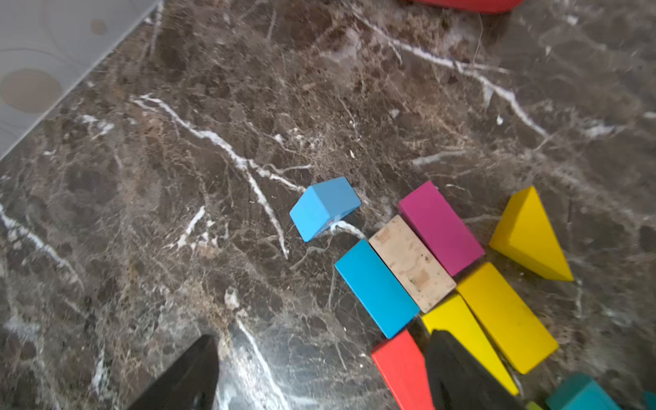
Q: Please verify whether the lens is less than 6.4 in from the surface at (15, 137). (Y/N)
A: N.
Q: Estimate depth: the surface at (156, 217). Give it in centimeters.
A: Estimated at 25.4 cm.
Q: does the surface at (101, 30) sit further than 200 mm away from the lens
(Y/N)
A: Y.
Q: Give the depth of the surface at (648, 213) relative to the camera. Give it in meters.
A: Its depth is about 0.195 m.
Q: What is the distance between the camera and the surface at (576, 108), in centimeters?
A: Somewhere near 21.4 cm.
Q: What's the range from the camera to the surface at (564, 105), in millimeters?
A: Looks like 216 mm.
